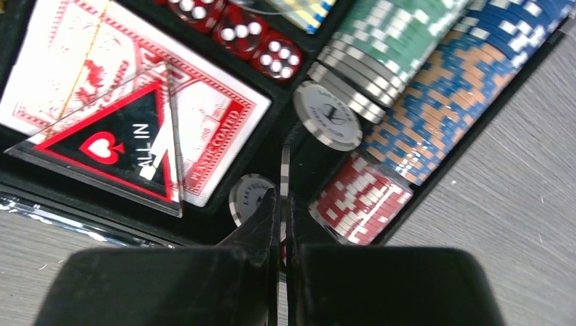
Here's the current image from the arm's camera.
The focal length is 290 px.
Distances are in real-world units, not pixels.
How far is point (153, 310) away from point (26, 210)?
6.7 in

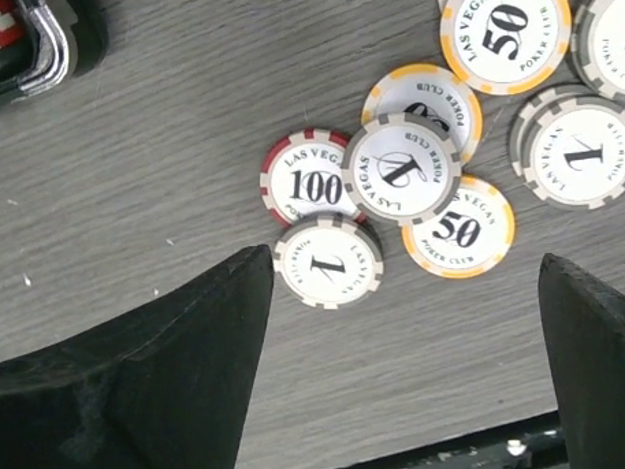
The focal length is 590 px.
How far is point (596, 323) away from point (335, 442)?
7.3 in

